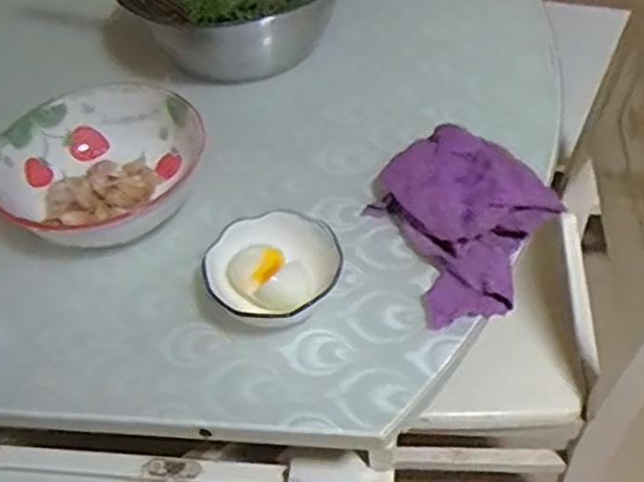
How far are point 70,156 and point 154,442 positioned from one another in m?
0.27

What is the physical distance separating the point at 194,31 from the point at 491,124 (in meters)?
0.30

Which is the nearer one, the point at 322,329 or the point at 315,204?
the point at 322,329

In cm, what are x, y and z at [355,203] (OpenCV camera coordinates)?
(2.8, -3.2, 63.5)

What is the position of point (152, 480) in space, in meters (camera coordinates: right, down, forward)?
(-0.138, 0.195, 0.602)

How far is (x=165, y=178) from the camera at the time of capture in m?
0.67

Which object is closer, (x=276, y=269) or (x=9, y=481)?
(x=276, y=269)

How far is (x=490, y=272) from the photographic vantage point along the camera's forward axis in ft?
1.82

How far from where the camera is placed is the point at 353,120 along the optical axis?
0.71 meters

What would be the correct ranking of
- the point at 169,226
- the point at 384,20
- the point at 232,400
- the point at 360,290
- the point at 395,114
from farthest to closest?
the point at 384,20, the point at 395,114, the point at 169,226, the point at 360,290, the point at 232,400

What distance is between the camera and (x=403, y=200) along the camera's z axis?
2.003ft

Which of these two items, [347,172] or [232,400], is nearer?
[232,400]

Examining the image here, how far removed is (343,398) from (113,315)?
0.20m

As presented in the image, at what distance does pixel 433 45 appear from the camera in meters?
0.79

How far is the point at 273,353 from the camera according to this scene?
0.54m

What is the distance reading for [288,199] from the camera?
0.64 meters

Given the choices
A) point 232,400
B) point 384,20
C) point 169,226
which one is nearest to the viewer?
point 232,400

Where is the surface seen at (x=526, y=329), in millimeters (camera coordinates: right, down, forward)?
(264, 115, 960)

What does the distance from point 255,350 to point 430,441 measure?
0.48m

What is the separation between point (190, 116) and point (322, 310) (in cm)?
22.0

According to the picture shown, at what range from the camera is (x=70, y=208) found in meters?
0.62

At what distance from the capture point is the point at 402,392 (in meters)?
0.51

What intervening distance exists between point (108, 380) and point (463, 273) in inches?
10.74
